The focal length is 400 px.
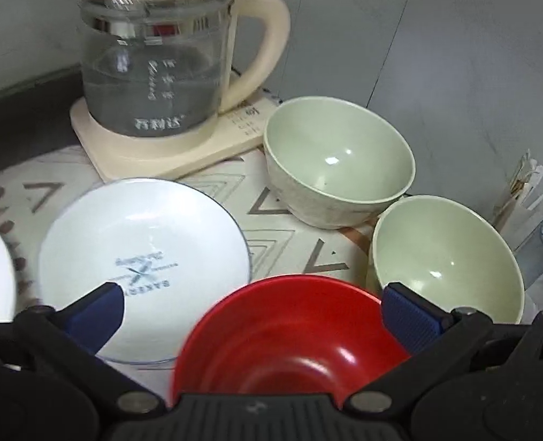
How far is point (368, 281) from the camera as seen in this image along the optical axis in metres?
0.292

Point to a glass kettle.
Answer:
[157, 75]

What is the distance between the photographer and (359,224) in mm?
366

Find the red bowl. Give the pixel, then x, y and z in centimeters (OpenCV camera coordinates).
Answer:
[291,337], at (1.4, 8.3, 27.3)

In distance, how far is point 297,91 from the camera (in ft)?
2.602

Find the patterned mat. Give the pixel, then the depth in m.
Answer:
(269, 223), 0.380 m

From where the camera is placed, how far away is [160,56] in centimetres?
28.7

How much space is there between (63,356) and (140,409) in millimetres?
25

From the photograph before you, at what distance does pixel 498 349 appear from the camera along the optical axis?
86mm

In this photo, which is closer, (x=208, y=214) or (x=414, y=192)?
(x=208, y=214)

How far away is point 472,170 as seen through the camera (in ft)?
2.977

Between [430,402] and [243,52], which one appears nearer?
[430,402]

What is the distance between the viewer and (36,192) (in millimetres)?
342

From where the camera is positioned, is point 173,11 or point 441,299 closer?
point 173,11

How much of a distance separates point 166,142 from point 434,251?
274 millimetres

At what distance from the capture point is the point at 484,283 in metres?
0.328

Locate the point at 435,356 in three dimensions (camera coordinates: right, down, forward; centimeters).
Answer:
(3.5, 2.9, 7.7)

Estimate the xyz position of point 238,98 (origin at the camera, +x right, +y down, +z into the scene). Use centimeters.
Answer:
(-3.6, -13.2, 41.7)

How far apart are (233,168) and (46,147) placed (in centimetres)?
20.8

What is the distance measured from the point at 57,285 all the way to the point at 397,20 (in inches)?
36.34
